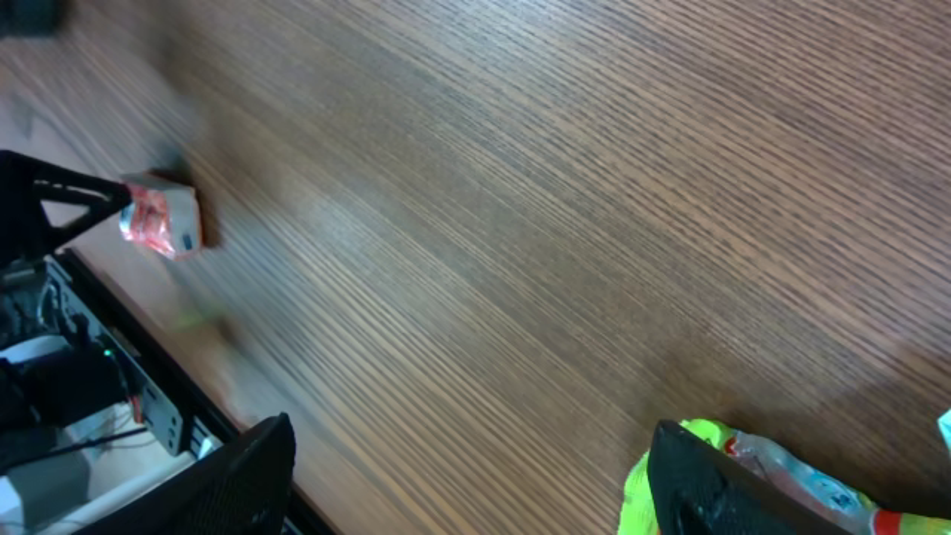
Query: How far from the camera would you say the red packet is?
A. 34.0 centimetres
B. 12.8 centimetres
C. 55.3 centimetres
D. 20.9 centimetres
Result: A.
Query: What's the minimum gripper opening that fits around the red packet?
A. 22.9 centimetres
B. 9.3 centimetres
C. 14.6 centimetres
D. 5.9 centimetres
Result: D.
